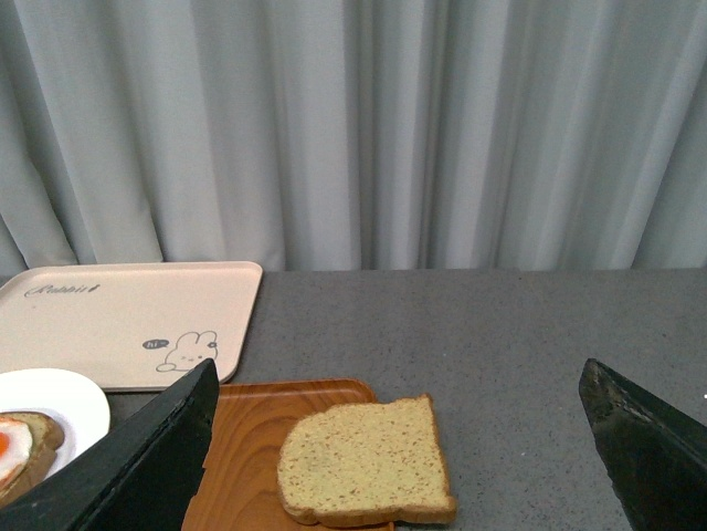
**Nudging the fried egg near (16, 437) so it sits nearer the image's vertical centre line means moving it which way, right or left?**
right

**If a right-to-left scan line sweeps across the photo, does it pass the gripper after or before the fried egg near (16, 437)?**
before

